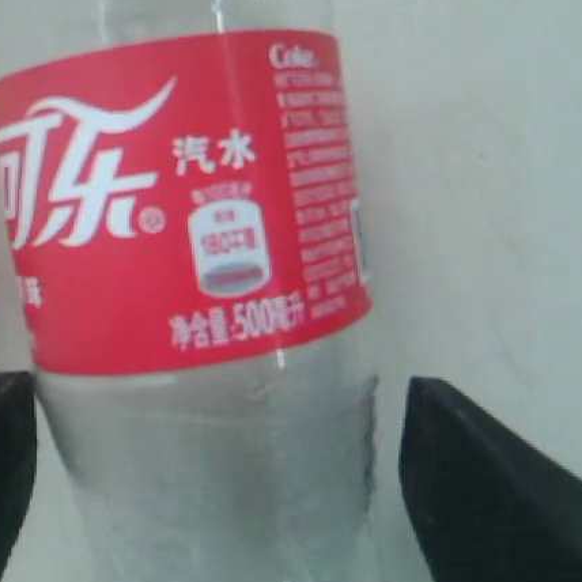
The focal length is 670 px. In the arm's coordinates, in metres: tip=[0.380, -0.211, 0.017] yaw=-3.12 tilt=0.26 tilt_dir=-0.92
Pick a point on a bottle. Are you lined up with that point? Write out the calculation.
Bottle: pixel (182, 210)
Going straight down, the gripper lands at: (228, 424)
Gap right in the picture ≈ -0.002 m
Gap up in the picture ≈ 0.041 m
Picture right, in the arm's axes = (cos(yaw), sin(yaw)) = (cos(-3.12), sin(-3.12)) = (-1.000, -0.022)
Picture up, in the arm's axes = (-sin(yaw), cos(yaw)) = (0.022, -1.000)
Move = gap right * picture right + gap up * picture up = -0.002 * (-1.000, -0.022) + 0.041 * (0.022, -1.000) = (0.003, -0.041) m
New position = tip + move = (0.380, -0.211) + (0.003, -0.041) = (0.383, -0.252) m
Length of the move = sqrt(0.003^2 + (-0.041)^2) = 0.041 m
Lined up (within 0.02 m)? 0.041 >= 0.02, so no
